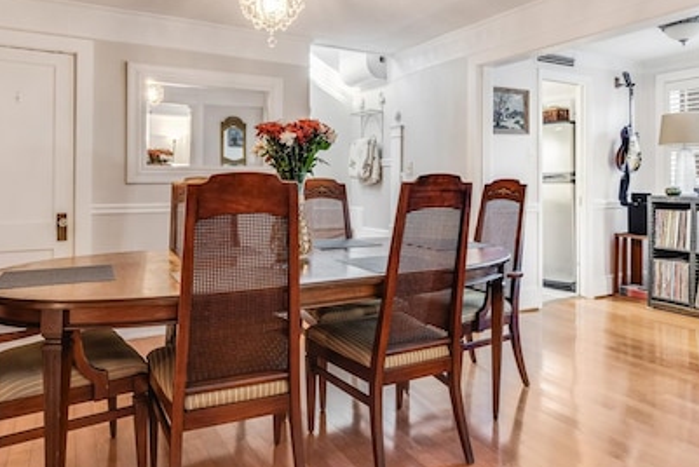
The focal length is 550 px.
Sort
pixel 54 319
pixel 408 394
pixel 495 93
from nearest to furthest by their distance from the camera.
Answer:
pixel 54 319 < pixel 408 394 < pixel 495 93

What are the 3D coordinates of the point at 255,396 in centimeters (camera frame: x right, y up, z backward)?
(-31, -53, -182)

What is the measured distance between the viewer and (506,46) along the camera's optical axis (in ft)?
12.8

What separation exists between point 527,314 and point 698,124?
85.6 inches

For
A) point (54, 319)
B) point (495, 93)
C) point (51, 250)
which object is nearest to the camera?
point (54, 319)

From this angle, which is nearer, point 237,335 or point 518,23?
point 237,335

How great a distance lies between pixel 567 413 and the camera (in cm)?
274

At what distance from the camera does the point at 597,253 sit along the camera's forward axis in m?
5.30

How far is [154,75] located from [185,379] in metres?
2.94

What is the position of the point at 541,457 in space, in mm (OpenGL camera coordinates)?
(787, -913, -2318)

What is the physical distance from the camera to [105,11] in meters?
3.75

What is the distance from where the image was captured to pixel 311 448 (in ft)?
7.91

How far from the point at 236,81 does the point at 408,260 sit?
2781mm

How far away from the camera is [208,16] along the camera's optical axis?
391cm

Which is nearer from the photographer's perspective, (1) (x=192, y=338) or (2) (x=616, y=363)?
(1) (x=192, y=338)

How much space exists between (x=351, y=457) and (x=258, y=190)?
1311 mm

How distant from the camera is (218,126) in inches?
167

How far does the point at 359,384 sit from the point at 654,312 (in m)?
3.11

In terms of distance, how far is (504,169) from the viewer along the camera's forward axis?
4.57 metres

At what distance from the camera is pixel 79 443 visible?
97.4 inches

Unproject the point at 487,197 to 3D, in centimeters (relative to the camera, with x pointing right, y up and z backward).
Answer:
(86, 23, -339)

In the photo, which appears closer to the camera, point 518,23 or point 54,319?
point 54,319

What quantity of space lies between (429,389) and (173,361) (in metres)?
1.63
